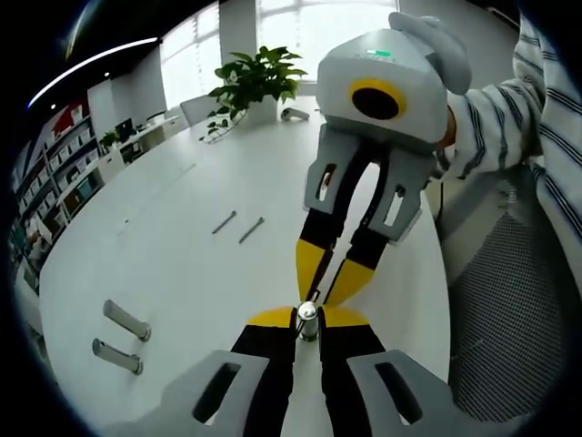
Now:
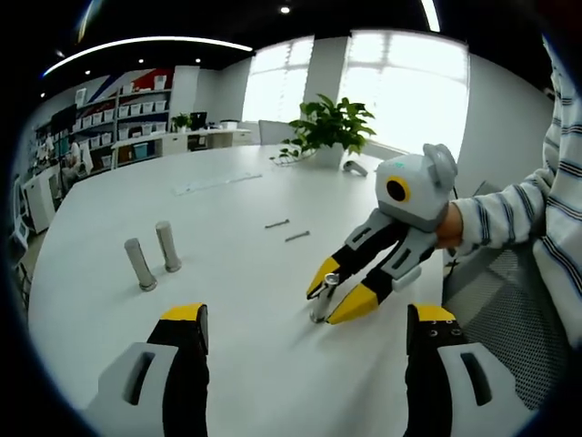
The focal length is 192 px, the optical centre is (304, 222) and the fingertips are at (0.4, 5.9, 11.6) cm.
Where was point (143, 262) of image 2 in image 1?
[115, 352]
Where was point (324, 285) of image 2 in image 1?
[301, 321]
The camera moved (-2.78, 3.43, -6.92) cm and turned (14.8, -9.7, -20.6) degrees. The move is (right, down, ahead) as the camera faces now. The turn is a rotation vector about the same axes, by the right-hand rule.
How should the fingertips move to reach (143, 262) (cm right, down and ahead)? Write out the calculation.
Match in image 1: (115, 352)
Lens distortion: too large to triangulate
Depth: about 15.8 cm
Right of the camera: about -18.3 cm
Down from the camera: about 4.5 cm
From the fingertips = (right, down, depth) - fingertips = (-18.3, 4.5, 15.8) - (0.4, 5.9, 11.6) = (-18.7, -1.4, 4.2) cm
Is that point where the fingertips would close? no
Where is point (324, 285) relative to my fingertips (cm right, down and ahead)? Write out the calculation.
Match in image 1: (301, 321)
Lens distortion: small
With the camera's turn undone = (301, 321) rotated by (-14.8, 9.7, 20.6) degrees = (284, 390)
Disparity in y = 390 - 285 = 105 px
Pixels from centre = 390 - 222 = 168 px
Depth = (focal length * move down - pixels from centre * move ahead) / disparity = (192 * 3.43 - 168 * (-6.92)) / 105 = (658.56 - (-1162.56)) / 105 = 1821.12 / 105 = 17.3 cm
Right of the camera: about 1.9 cm
Down from the camera: about 5.9 cm
From the fingertips = (right, down, depth) - fingertips = (1.9, 5.9, 17.3) - (0.4, 5.9, 11.6) = (1.5, 0.0, 5.7) cm
Is that point where the fingertips would close? no
